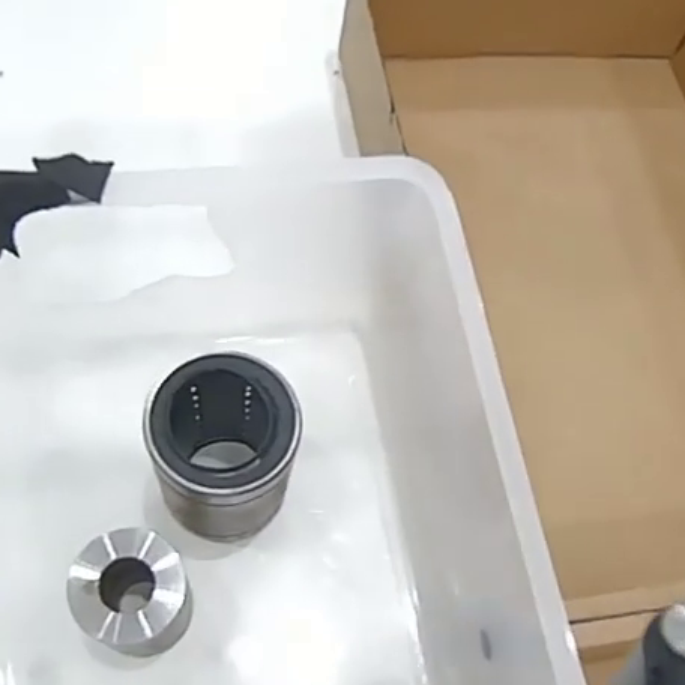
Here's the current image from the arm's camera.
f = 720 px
Query: Width of the dark cylindrical sleeve seen at (224, 436) please.
(A) 4.7 cm (B) 3.1 cm
Result: A
Query: In this picture, how far from the camera is the dark cylindrical sleeve seen at (224, 436)?
(A) 38.8 cm (B) 26.4 cm
Result: B
